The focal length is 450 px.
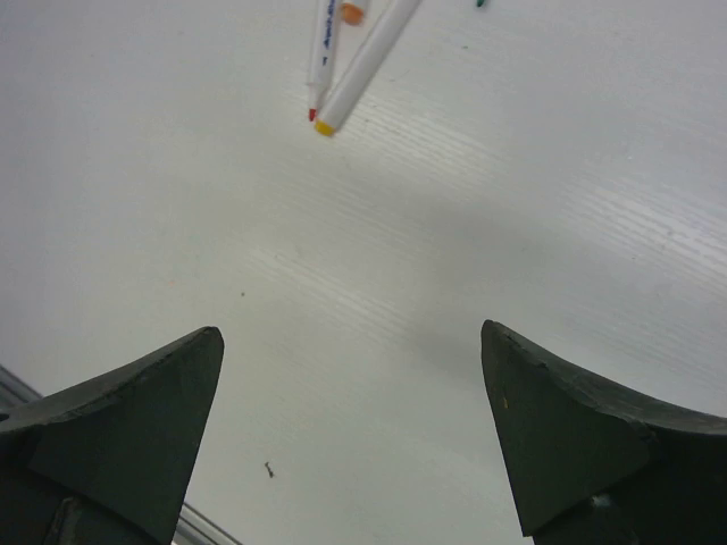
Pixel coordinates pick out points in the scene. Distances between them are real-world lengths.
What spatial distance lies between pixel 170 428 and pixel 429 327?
0.172 metres

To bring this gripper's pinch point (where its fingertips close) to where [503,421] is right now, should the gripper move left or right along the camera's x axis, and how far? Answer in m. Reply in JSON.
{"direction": "right", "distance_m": 0.043}

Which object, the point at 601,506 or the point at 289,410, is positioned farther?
the point at 289,410

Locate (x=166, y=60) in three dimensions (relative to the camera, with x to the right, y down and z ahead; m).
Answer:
(-0.130, -0.140, 0.290)

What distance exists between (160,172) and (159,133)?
26mm

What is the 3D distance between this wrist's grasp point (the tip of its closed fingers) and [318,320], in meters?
0.135

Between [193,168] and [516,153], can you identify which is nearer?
[516,153]

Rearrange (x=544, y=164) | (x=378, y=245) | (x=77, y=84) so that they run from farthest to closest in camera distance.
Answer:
(x=77, y=84), (x=378, y=245), (x=544, y=164)

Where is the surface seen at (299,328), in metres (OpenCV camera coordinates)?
(-0.042, 0.034, 0.287)

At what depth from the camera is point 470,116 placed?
0.235m

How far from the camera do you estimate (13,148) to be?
0.345 m

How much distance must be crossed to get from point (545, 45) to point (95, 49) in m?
0.292

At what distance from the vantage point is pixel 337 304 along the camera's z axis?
0.276 metres

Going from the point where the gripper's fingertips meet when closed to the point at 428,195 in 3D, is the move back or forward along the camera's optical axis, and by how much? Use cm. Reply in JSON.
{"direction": "forward", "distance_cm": 9.9}

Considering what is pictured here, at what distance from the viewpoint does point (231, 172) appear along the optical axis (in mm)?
287

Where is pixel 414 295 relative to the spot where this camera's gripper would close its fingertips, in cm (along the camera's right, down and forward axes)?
(3.3, -0.8, 11.0)

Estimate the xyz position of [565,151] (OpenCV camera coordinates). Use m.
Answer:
(0.100, -0.062, 0.223)

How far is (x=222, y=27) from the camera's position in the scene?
0.274 metres

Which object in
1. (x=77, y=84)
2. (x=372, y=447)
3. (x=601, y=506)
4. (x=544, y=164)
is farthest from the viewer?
(x=77, y=84)

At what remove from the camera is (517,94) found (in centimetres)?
22.6

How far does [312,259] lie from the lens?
0.277 m

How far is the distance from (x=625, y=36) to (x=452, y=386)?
0.647ft

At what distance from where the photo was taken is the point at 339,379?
283 mm

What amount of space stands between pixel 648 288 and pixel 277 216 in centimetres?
20.8

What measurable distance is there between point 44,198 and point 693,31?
16.65 inches

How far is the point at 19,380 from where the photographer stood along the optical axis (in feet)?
1.255
